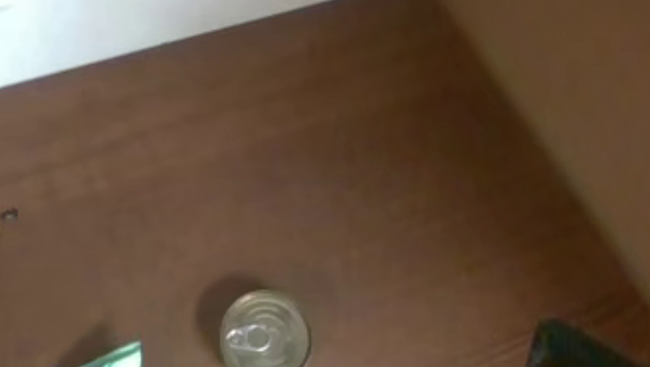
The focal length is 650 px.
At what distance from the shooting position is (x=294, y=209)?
62.8cm

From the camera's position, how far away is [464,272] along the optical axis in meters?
0.633

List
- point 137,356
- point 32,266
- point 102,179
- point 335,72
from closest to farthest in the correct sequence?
1. point 137,356
2. point 32,266
3. point 102,179
4. point 335,72

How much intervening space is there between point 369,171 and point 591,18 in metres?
0.237

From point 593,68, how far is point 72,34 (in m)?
0.488

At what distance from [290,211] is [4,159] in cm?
28.5

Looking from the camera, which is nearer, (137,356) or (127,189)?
(137,356)

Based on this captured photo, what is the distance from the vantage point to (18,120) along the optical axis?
611 millimetres

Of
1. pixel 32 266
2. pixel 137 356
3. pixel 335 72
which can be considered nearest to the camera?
pixel 137 356

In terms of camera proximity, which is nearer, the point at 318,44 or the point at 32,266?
the point at 32,266

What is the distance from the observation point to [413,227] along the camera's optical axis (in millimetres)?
643

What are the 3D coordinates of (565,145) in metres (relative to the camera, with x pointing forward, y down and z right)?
(0.683, -0.040, 0.231)

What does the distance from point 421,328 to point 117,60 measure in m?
0.401

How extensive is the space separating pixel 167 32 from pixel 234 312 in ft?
1.019

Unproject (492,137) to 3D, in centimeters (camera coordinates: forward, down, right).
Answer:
(70.3, -4.9, 16.8)

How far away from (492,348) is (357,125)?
0.239 m

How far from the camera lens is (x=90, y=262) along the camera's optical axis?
56.6 centimetres

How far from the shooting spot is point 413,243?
63.6cm

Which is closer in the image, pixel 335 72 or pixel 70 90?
pixel 70 90

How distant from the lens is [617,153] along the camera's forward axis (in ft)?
2.061

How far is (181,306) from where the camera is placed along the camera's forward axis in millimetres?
567

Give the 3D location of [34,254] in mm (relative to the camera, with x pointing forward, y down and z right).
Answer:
(559, 67, -264)

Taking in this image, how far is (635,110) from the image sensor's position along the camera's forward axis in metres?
0.593
